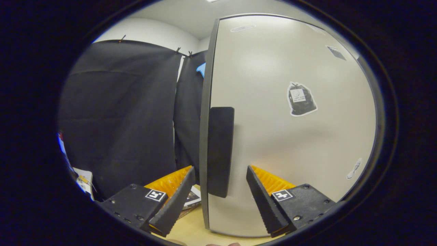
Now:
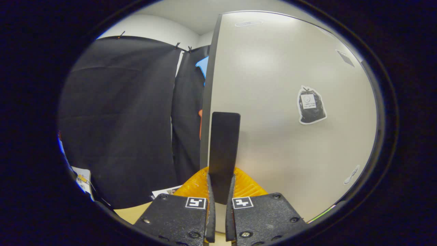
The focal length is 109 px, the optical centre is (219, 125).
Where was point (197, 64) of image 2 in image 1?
[198, 69]
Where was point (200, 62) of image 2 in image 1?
[200, 67]
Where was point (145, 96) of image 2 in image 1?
[148, 100]
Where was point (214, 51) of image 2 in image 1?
[213, 54]
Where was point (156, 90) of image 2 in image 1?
[158, 94]
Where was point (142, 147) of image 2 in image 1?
[145, 150]
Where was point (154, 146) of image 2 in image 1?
[157, 149]
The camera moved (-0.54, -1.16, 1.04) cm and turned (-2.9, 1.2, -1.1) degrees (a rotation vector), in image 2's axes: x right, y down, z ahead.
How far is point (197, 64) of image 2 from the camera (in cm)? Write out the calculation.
Match in image 1: (198, 69)
Lens distortion: too large to triangulate
Depth ~ 68.9 cm
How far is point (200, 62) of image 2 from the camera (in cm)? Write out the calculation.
Match in image 1: (200, 67)
Lens distortion: too large to triangulate
Depth ~ 68.2 cm
